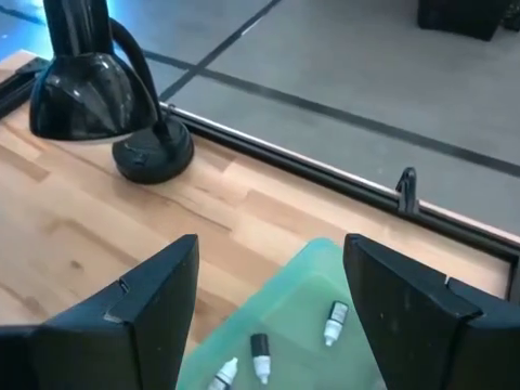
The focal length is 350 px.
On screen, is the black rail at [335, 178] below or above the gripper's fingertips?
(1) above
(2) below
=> (1)
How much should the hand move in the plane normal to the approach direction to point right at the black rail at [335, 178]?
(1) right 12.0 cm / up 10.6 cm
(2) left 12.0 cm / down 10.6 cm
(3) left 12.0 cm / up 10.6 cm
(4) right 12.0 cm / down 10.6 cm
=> (4)
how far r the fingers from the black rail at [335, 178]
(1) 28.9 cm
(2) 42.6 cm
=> (2)
